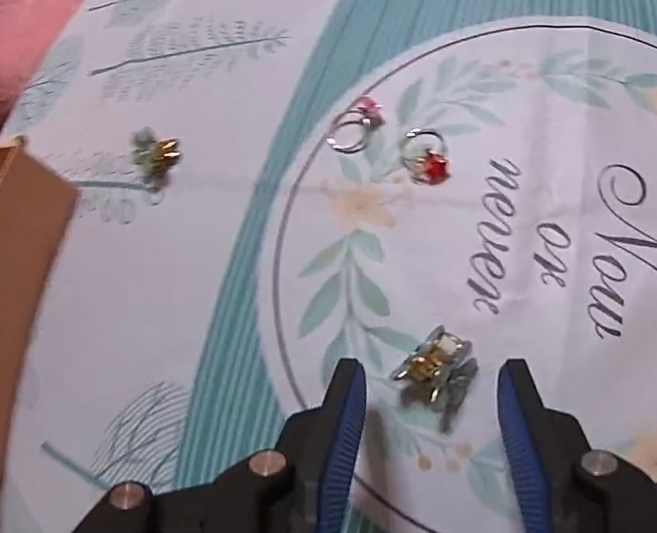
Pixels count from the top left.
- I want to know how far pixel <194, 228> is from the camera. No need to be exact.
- 190 mm.
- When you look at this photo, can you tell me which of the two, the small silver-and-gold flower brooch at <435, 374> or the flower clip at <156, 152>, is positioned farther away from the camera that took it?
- The flower clip.
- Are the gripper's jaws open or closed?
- The gripper's jaws are open.
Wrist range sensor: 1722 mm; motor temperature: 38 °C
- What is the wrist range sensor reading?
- The wrist range sensor reads 1722 mm.
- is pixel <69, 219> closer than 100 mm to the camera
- No.
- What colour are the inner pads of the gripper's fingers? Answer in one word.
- Blue
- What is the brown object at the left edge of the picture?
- Part of a cardboard box
